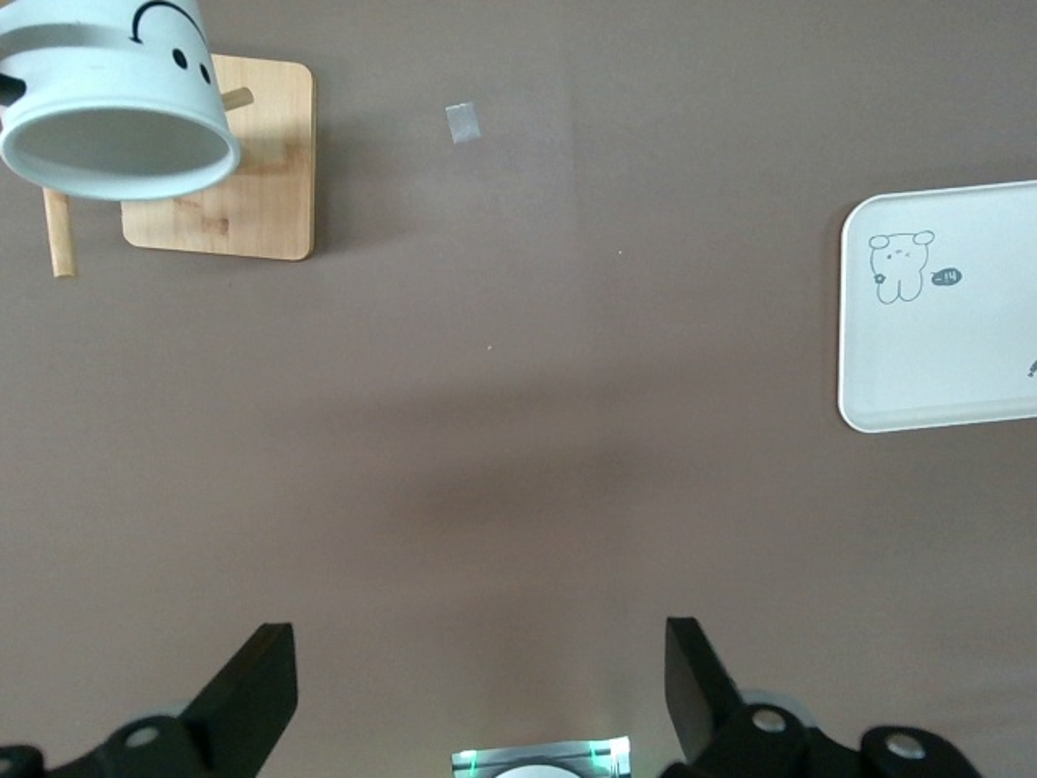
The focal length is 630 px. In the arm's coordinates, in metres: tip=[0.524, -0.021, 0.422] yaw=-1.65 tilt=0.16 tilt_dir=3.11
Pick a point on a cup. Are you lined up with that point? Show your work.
Cup: at (109, 93)
Going straight down, the gripper lands at: (507, 349)
Error right in the image ≈ -0.153 m
Error up in the image ≈ 0.161 m
Image right, in the arm's axes = (cos(yaw), sin(yaw)) = (cos(-1.65), sin(-1.65)) = (-0.079, -0.997)
Image up, in the arm's axes = (-sin(yaw), cos(yaw)) = (0.997, -0.079)
Move = error right · image right + error up · image up = -0.153 · (-0.079, -0.997) + 0.161 · (0.997, -0.079) = (0.173, 0.140) m
New position = tip + move = (0.524, -0.021) + (0.173, 0.140) = (0.697, 0.119) m
Distance to move = √(0.173² + 0.140²) = 0.223 m
Lined up (within 0.02 m)? 0.223 ≥ 0.02, so no
